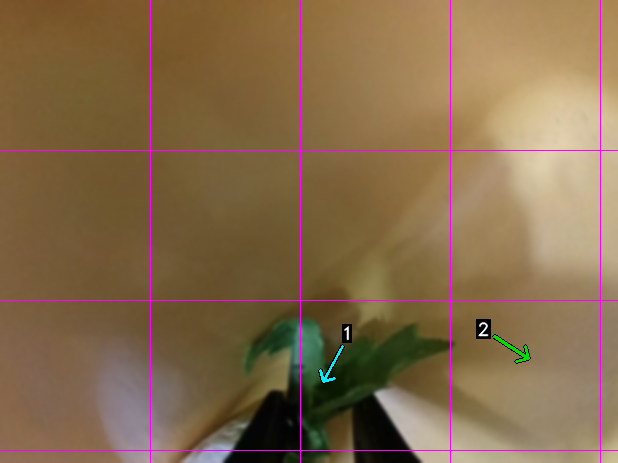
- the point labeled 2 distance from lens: 8.2 centimetres
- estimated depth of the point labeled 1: 8.9 centimetres
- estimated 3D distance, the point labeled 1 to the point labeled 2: 6.5 centimetres
